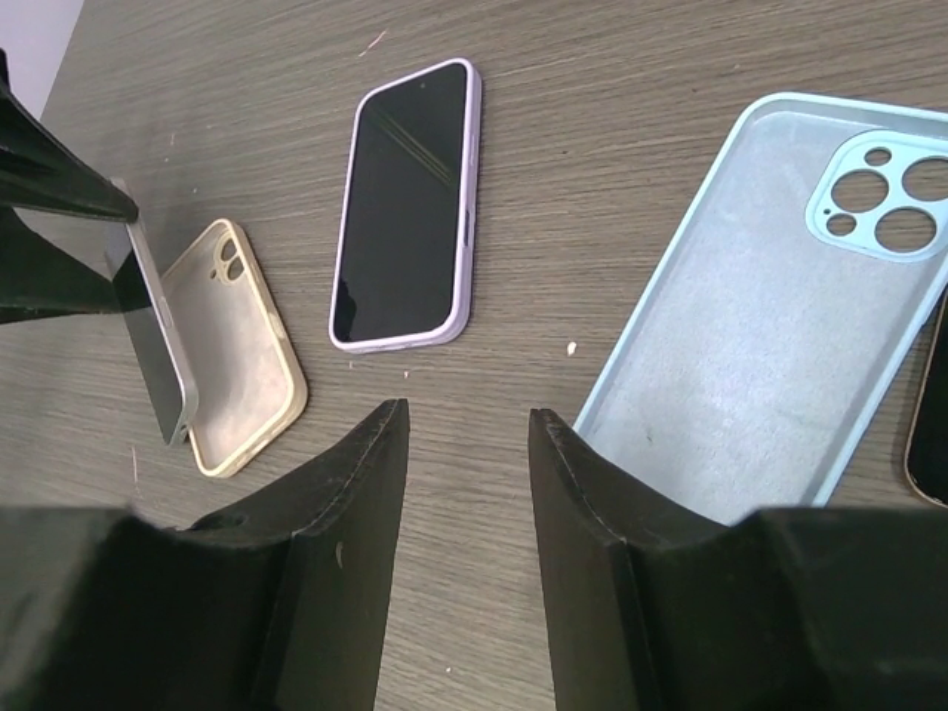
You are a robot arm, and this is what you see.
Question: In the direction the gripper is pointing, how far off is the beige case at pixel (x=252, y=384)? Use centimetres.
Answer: ~10.8 cm

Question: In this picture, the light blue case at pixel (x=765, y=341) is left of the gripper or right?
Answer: Right

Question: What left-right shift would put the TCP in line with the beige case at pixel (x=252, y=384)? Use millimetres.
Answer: 120 mm to the left

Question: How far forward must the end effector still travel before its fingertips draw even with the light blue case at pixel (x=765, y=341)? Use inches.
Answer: ~1.9 in

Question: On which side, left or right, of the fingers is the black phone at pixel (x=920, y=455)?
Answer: Right

